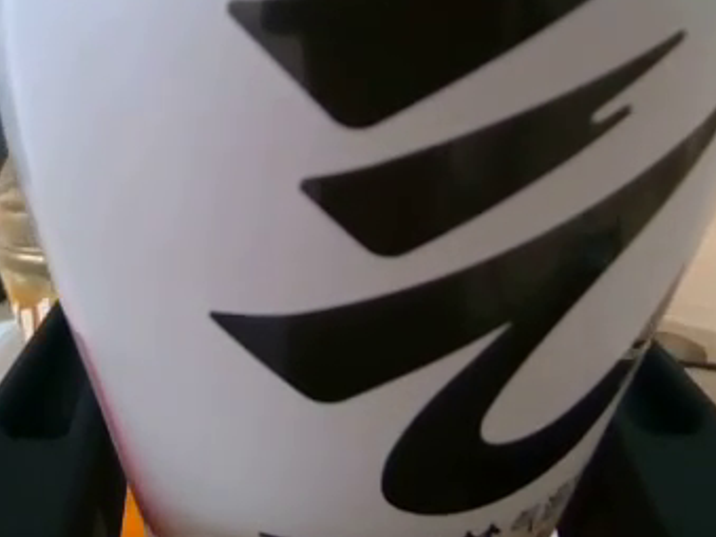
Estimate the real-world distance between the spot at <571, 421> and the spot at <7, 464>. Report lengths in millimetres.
61mm
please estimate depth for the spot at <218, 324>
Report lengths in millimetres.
58mm
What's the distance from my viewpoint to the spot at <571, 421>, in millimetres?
71mm
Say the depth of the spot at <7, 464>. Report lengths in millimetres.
73mm
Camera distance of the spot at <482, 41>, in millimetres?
47mm
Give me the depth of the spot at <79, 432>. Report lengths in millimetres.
79mm
